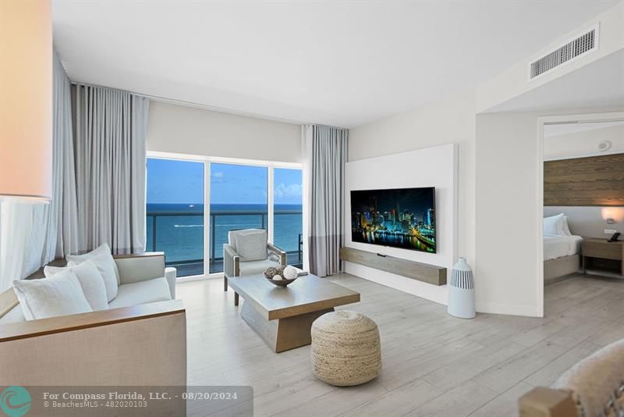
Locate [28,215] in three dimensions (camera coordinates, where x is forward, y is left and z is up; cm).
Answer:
(225, 214, -6)

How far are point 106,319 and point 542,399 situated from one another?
1.66 m

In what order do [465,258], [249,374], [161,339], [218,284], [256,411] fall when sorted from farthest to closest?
[218,284]
[465,258]
[249,374]
[256,411]
[161,339]

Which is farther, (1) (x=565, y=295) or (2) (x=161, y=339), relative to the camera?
(1) (x=565, y=295)

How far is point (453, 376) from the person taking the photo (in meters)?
2.18

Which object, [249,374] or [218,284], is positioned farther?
[218,284]

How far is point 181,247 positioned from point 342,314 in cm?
420

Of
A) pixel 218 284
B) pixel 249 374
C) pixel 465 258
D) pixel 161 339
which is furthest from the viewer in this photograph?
pixel 218 284

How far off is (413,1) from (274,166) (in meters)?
3.69

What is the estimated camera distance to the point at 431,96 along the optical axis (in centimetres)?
381

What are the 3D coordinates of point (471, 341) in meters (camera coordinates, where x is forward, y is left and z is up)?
(2.75, -1.47, -1.23)

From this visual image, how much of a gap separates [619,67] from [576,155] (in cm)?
407

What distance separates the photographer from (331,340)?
208 cm

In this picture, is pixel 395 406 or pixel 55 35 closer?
pixel 395 406

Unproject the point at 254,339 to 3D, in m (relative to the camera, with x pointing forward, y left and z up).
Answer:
(2.79, 0.54, -1.22)

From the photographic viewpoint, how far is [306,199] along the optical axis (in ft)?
17.0

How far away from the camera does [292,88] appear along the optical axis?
11.8 ft

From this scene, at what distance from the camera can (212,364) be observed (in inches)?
93.2

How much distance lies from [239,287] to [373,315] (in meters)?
1.55

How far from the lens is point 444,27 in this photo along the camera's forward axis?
2355 mm

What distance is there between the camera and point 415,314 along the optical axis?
3445 mm

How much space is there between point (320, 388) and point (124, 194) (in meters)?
3.29

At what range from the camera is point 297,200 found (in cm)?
568
